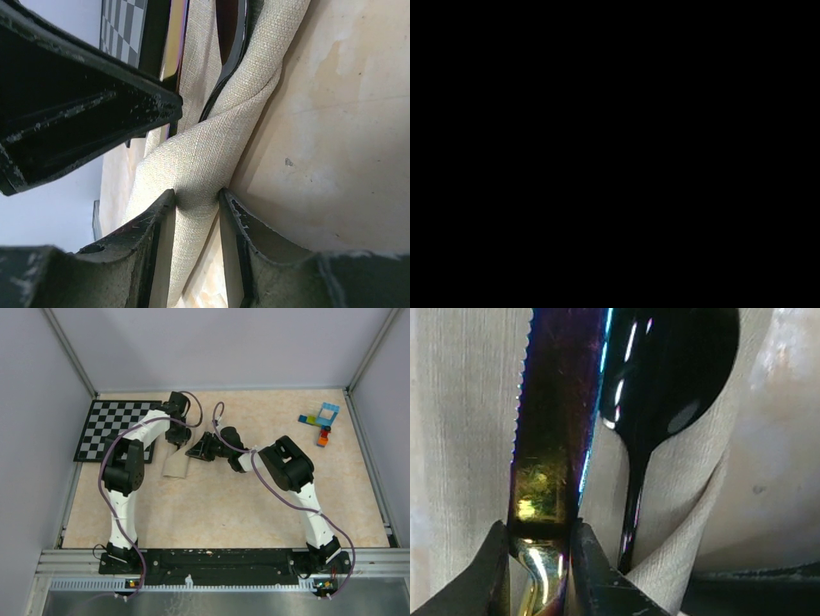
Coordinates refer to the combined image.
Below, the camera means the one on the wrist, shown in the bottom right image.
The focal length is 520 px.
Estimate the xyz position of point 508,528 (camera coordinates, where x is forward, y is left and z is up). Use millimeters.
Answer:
(140, 30, -18)

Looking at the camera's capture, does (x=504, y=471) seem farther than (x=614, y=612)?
Yes

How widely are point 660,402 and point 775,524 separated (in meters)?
0.071

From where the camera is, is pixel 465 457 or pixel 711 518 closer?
pixel 465 457

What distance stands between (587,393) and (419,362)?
55 millimetres

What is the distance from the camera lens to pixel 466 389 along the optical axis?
0.482 feet

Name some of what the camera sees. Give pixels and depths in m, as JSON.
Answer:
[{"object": "knife", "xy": [561, 363], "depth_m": 0.122}, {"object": "spoon", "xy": [664, 327], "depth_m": 0.132}]

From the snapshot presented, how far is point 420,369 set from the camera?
0.145 m

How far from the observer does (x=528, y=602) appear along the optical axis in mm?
154

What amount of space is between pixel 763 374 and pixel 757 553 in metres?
0.065

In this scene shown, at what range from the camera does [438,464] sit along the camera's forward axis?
0.159m

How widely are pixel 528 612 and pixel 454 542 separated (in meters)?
0.038

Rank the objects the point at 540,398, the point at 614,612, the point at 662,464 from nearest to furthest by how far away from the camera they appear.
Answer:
the point at 614,612 → the point at 540,398 → the point at 662,464

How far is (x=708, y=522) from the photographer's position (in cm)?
18.1

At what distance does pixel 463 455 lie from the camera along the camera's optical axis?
0.516 ft

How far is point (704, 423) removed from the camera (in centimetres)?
14.8

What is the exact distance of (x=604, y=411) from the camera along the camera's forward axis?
14.3 centimetres

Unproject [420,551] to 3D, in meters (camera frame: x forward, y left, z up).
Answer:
(0.175, 0.069, -0.032)
